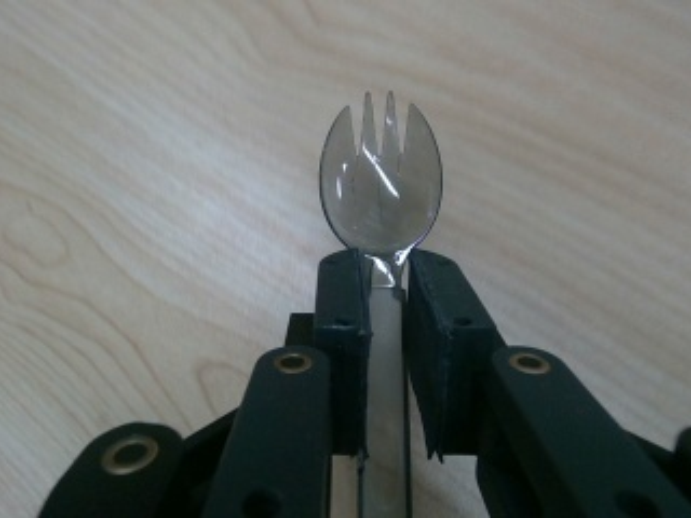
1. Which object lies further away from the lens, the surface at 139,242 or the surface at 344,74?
surface at 344,74
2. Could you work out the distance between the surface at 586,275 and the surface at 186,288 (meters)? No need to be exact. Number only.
0.11
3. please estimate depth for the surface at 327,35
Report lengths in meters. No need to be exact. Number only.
0.17
